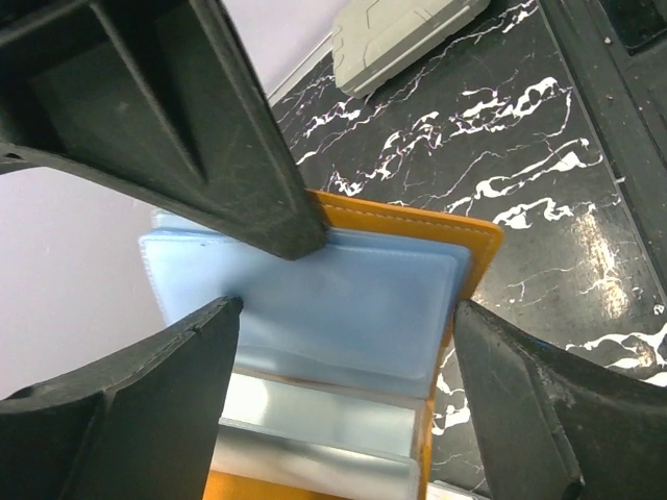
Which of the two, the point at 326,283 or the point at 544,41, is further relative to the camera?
the point at 544,41

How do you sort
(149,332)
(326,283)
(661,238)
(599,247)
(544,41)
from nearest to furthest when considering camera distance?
(326,283)
(661,238)
(599,247)
(544,41)
(149,332)

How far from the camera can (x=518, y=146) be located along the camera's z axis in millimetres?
404

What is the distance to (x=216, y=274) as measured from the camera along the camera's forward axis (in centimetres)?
13.8

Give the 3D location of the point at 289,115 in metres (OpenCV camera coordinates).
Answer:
(-0.069, -0.213, 0.716)

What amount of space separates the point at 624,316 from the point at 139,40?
0.34 meters

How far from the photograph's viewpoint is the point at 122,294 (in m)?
0.77

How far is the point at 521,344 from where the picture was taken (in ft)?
0.32

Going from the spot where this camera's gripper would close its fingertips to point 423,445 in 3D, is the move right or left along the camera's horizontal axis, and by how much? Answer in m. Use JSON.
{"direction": "right", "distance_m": 0.028}

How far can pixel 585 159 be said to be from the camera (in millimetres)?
356

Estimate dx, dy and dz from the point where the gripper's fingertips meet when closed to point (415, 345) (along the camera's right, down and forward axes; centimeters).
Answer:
(2.3, 1.2, -0.4)

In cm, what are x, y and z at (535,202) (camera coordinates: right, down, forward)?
(17.4, -4.1, 38.0)

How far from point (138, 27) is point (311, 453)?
0.13 m

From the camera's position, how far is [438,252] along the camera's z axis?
0.13m

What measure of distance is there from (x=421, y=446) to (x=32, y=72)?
0.519 feet

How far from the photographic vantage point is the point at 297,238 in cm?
12.6

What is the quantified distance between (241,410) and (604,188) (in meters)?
0.32

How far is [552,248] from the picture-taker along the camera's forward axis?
1.182 ft

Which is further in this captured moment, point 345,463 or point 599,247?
point 599,247

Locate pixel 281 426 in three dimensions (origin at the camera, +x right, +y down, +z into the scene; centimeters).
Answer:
(-1.7, 5.8, 14.8)

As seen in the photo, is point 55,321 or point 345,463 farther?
point 55,321

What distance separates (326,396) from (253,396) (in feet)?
0.08

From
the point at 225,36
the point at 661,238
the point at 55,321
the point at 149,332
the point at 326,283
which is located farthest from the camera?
the point at 149,332

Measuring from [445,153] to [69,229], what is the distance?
0.62m

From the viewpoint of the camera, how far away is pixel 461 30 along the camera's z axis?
486mm

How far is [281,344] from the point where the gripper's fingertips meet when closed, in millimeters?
24

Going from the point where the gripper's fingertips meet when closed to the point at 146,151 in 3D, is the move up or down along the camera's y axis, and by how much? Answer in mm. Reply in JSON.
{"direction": "up", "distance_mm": 45}
